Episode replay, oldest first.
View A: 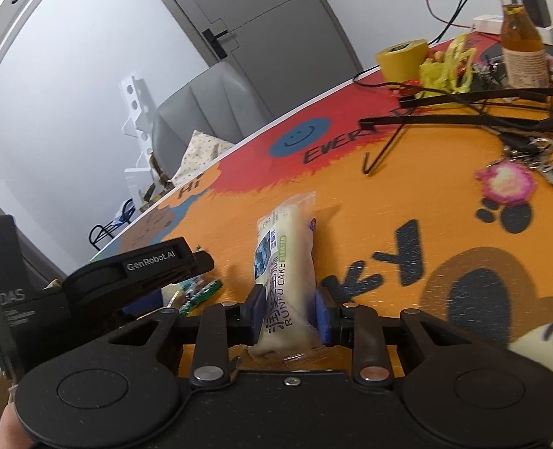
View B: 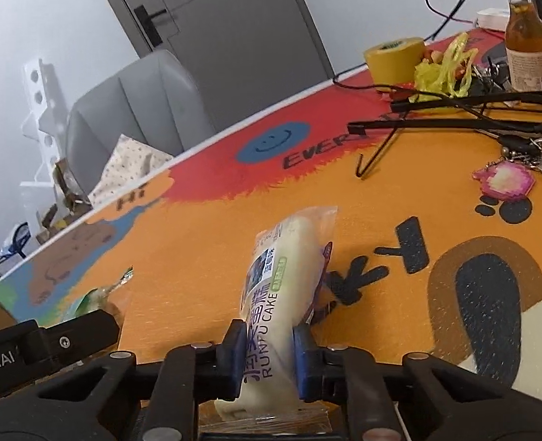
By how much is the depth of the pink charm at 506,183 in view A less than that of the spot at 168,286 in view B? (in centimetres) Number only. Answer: 16.1
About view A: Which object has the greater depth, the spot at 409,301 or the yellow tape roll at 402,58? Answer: yellow tape roll at 402,58
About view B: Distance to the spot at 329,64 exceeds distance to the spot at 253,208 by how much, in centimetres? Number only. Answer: 159.7
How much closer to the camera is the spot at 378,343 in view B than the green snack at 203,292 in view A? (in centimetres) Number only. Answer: 5.1
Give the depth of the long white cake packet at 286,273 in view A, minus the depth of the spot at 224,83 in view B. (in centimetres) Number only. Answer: -176.6
